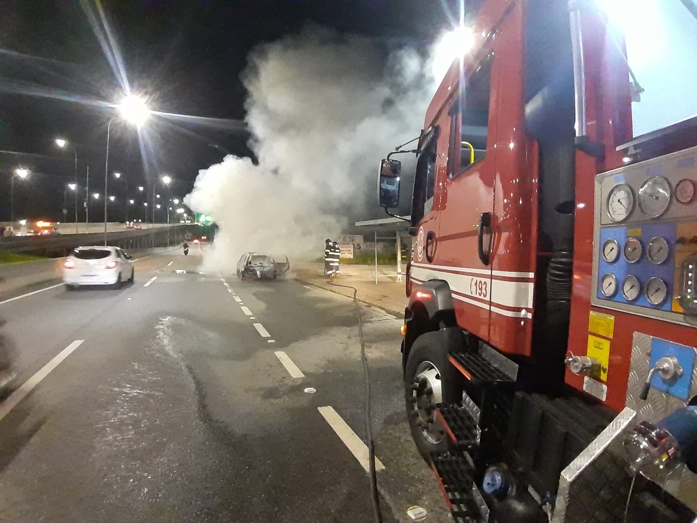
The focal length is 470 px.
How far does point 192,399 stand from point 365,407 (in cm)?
177

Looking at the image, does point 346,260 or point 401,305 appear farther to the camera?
point 346,260

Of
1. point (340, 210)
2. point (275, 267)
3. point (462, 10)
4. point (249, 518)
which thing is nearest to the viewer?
point (249, 518)

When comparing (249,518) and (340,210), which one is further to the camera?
(340,210)

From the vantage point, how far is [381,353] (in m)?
6.95

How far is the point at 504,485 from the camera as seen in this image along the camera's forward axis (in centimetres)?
212

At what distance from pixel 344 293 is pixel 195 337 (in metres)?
7.24

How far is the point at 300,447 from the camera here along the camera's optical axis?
3.69 m

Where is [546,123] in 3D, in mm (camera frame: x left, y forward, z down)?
(-980, 2314, -685)

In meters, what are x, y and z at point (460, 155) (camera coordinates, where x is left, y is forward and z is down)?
(-0.77, 3.20, -0.72)

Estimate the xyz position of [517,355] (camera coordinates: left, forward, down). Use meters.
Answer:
(-0.89, 2.46, 0.50)

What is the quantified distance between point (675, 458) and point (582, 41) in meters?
1.61

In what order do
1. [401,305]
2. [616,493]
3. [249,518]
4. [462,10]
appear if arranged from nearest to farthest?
[616,493] < [249,518] < [462,10] < [401,305]

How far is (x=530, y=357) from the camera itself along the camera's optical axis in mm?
2271

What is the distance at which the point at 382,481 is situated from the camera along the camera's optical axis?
318 centimetres

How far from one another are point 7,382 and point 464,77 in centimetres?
563

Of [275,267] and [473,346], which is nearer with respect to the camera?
[473,346]

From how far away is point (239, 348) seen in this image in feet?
23.5

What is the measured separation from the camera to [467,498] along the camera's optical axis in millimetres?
2326

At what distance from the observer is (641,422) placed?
1447 mm

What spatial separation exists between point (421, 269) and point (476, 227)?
1383 millimetres

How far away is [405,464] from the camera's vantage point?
11.2ft

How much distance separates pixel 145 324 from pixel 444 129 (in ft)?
24.0
